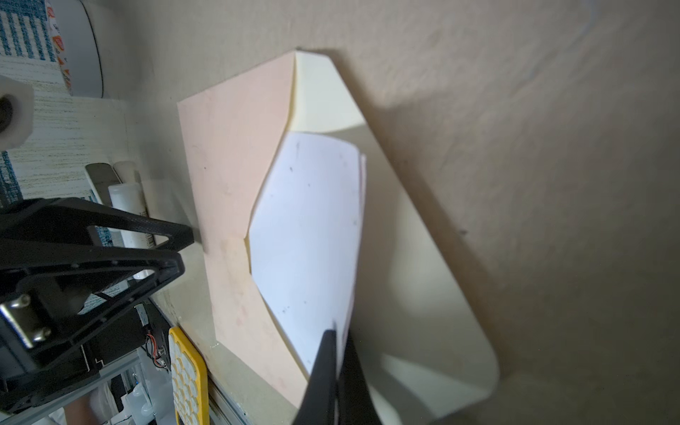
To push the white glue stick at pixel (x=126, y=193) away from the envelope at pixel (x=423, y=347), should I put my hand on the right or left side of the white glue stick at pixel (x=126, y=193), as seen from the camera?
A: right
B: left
A
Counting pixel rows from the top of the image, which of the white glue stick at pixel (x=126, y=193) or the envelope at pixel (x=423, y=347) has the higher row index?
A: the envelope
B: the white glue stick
A
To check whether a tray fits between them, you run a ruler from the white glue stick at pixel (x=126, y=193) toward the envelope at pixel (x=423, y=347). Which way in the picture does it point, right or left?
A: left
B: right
B
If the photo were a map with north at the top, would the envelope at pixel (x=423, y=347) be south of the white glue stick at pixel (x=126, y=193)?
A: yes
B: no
A
